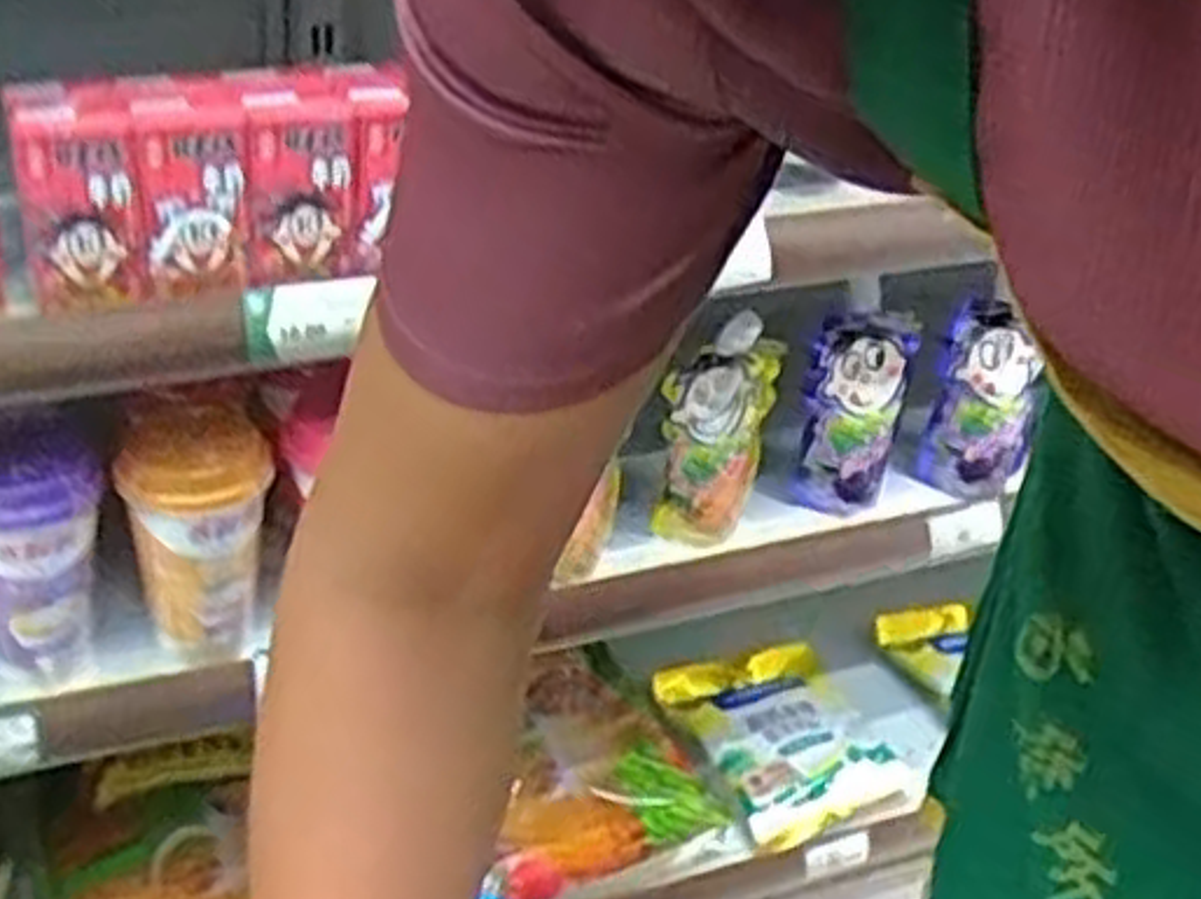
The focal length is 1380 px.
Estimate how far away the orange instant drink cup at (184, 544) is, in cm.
79.1
